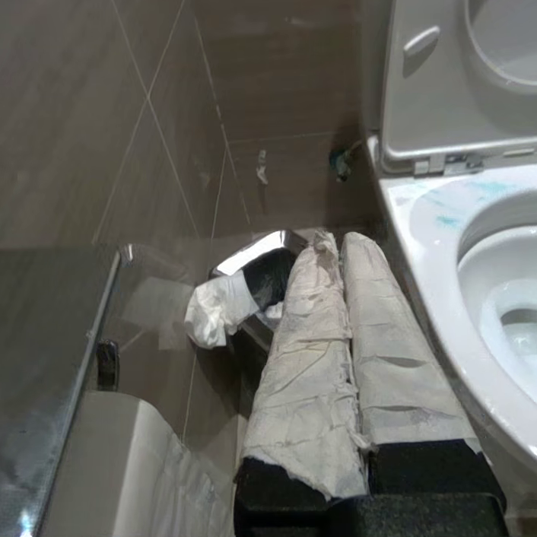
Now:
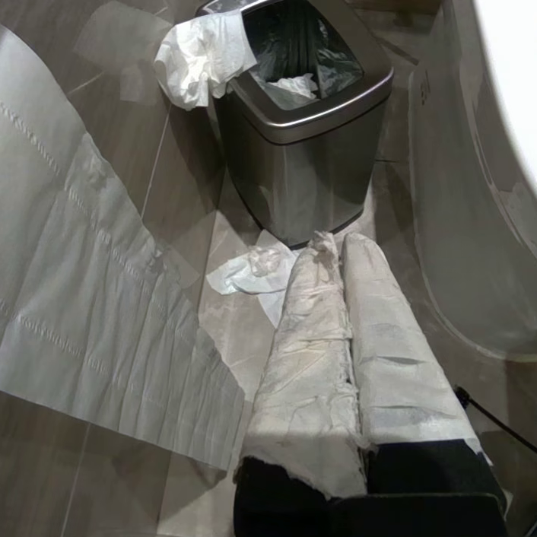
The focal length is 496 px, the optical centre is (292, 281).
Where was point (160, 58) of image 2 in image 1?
[188, 318]
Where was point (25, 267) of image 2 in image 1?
[150, 525]
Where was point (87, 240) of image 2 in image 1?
[174, 496]
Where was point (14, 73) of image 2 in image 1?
[144, 420]
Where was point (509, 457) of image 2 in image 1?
out of view
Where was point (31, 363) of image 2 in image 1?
out of view
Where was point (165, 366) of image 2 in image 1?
out of view
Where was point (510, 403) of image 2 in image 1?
out of view
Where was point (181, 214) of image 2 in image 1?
[211, 428]
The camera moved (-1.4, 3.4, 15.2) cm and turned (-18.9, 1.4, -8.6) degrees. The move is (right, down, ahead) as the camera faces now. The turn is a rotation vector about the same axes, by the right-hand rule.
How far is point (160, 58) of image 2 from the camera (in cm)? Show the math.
Match in image 1: (188, 318)
Lens distortion: small
Corrected for the turn = (188, 318) rotated by (18.9, -1.4, 8.6) degrees = (179, 134)
Disparity in y = 134 − 58 = 76 px
Pixels from centre = 134 − 281 = -147 px
Depth = (focal length × move down − pixels from centre × move ahead) / disparity = (496 × 3.4 − (-147) × 15.2) / 76 = (1686.4 − (-2234.4)) / 76 = 3920.8 / 76 = 51.6 cm
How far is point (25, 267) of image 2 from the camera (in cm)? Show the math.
Match in image 1: (150, 525)
Lens distortion: small
Corrected for the turn = (150, 525) rotated by (18.9, -1.4, 8.6) degrees = (130, 324)
Disparity in x = 130 − 25 = 105 px
Pixels from centre = 130 − 292 = -162 px
Depth = (focal length × move right − pixels from centre × move ahead) / disparity = (496 × (-1.4) − (-162) × 15.2) / 105 = (-694.4 − (-2462.4)) / 105 = 1768 / 105 = 16.8 cm
